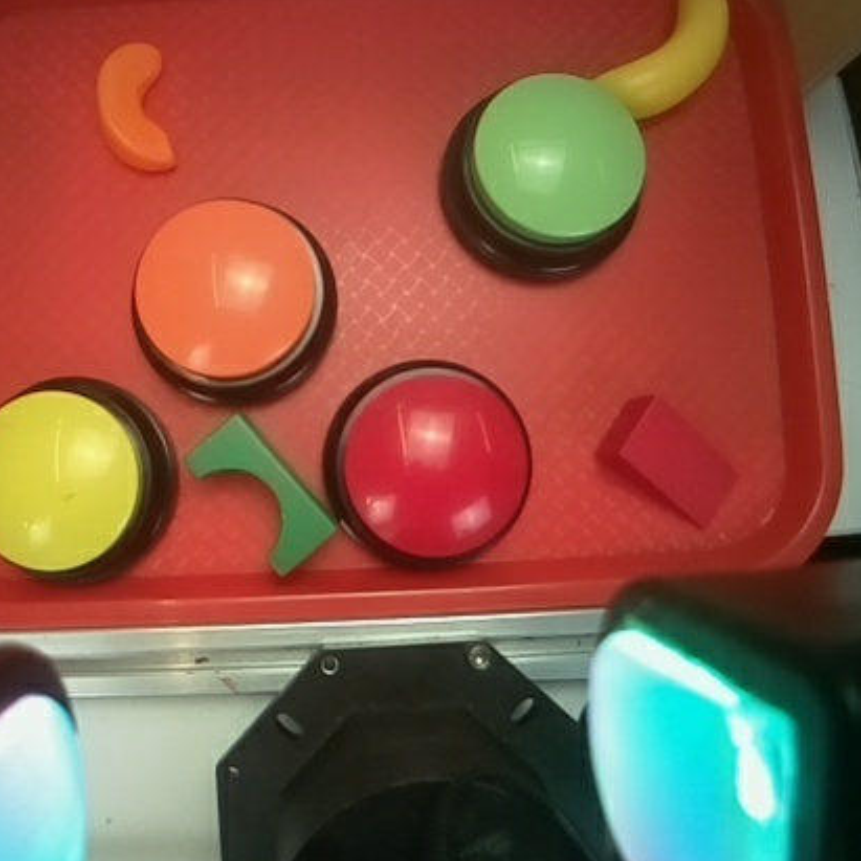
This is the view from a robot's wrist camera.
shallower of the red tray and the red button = the red button
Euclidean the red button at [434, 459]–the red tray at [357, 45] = 7.8 inches
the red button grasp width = 3.2 inches
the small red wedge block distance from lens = 11.6 inches
